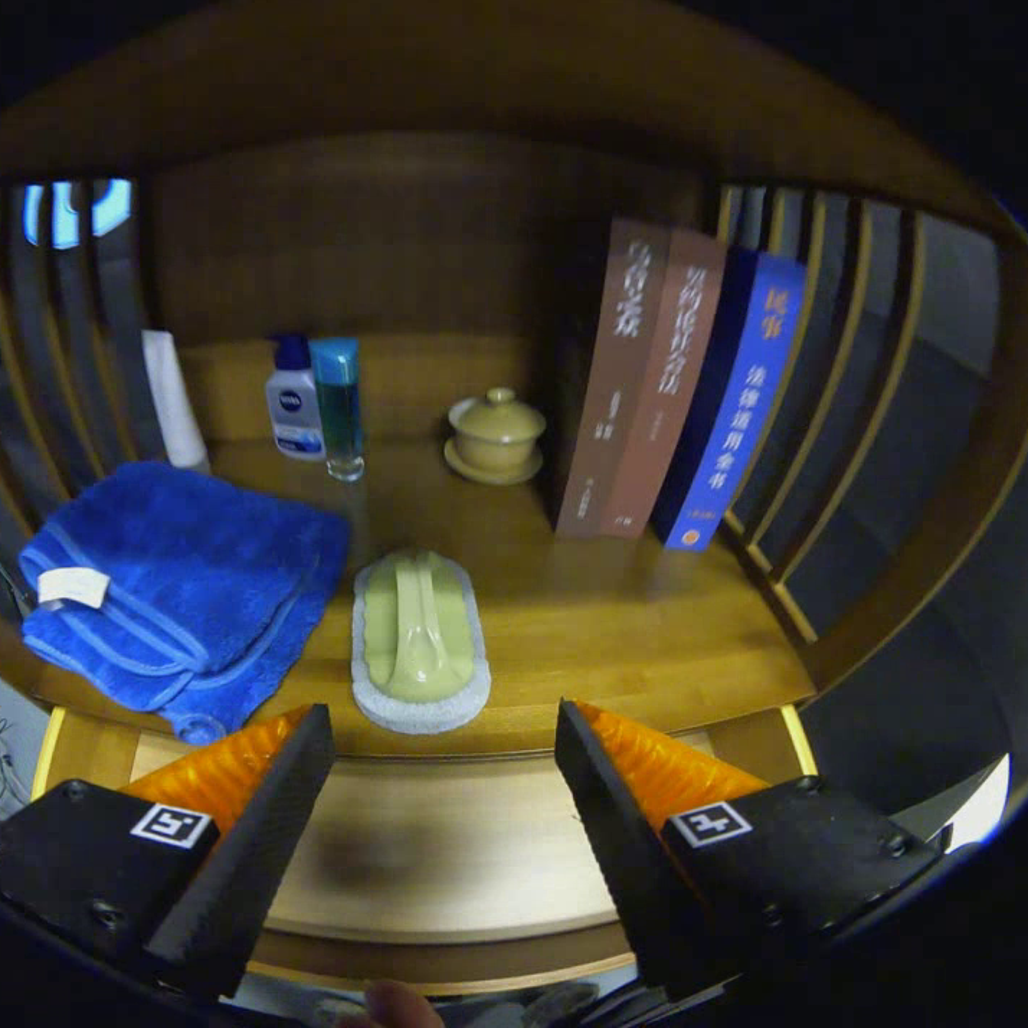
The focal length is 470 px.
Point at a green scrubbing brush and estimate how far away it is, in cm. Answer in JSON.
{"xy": [421, 642], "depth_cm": 22.0}
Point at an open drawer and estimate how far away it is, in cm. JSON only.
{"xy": [439, 855], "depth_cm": 25.3}
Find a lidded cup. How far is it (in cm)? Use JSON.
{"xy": [497, 435], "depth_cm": 37.5}
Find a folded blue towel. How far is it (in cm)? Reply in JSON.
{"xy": [183, 593], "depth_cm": 22.2}
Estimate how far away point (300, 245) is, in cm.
32.8
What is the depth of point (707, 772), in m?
0.086
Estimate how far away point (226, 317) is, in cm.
36.9
